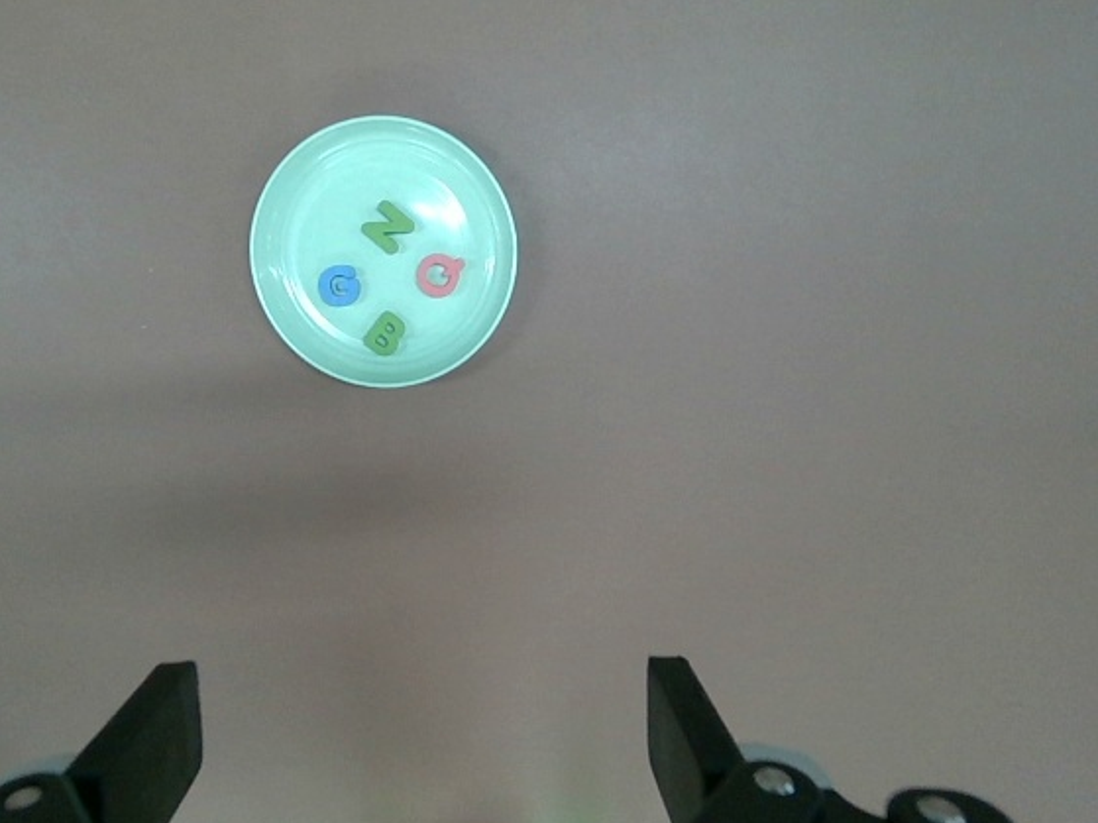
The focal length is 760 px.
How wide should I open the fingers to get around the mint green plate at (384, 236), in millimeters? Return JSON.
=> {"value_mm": 196}
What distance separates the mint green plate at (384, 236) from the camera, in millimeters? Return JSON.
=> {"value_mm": 580}
